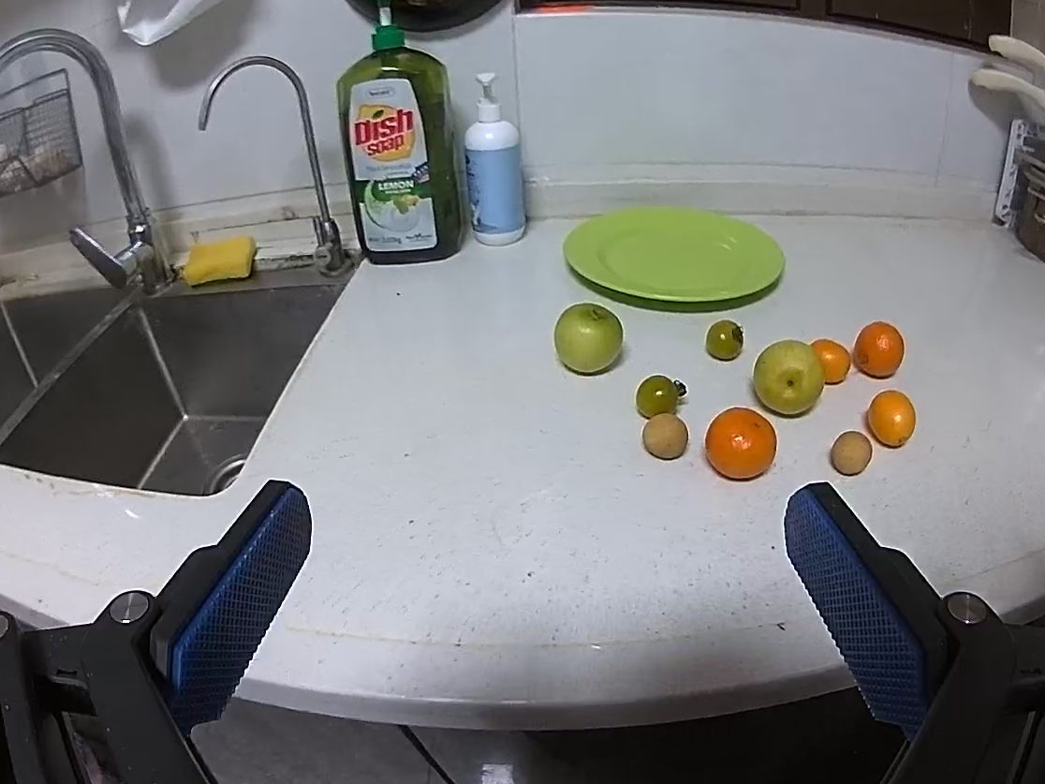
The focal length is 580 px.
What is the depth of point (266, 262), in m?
0.66
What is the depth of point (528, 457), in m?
0.35
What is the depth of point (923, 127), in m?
0.64
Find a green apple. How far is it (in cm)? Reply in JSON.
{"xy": [786, 373], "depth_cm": 34.7}
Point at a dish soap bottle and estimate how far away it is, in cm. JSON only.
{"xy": [395, 94], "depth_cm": 50.8}
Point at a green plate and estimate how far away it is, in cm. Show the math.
Position in the image: (666, 255)
Endpoints: (563, 251), (783, 260)
Size in the image = √((783 - 563)² + (260 - 251)²) = 220 px
True size ≈ 22.0 cm
Distance = focal length × true size / size in the image = 580 × 22.0 / 220 = 58.0 cm
